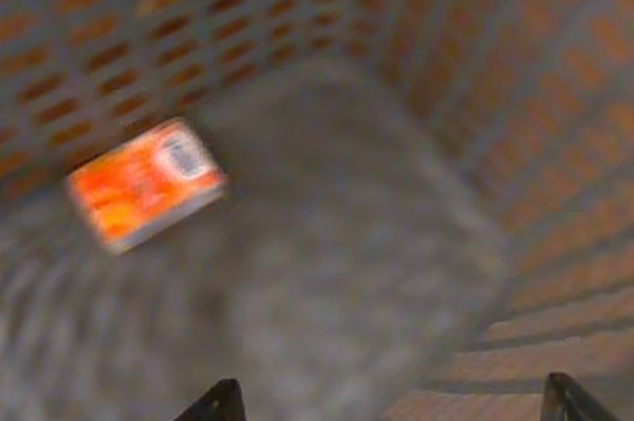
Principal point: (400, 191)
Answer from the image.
> Describe the orange Kleenex pack's position with the gripper's fingertips as the reference point: three values x, y, z in centimetres, camera axes x right, y down, z forward.
(-14.8, -4.1, 28.5)
